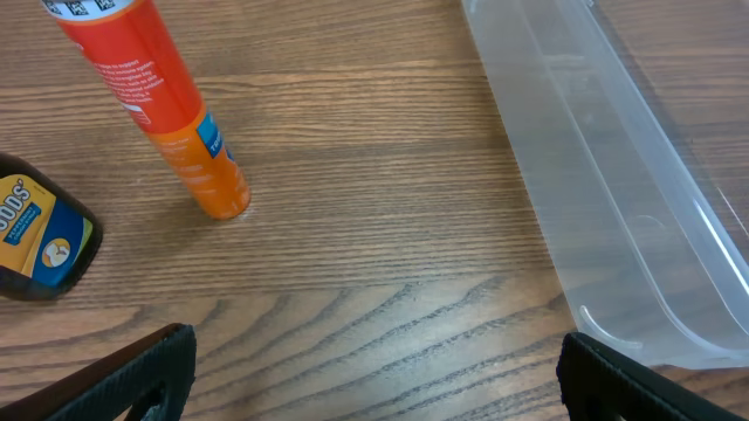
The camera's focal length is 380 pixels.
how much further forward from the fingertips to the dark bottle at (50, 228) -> 81 mm
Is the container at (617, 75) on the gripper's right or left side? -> right
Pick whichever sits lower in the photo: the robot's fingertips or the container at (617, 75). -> the robot's fingertips
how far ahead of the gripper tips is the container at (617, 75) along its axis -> 216 mm
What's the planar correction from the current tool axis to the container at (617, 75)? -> 174 mm to the right, 41 mm up
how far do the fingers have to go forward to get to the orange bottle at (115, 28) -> 61 mm
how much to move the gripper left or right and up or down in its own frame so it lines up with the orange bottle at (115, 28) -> 81 mm to the left, 72 mm up
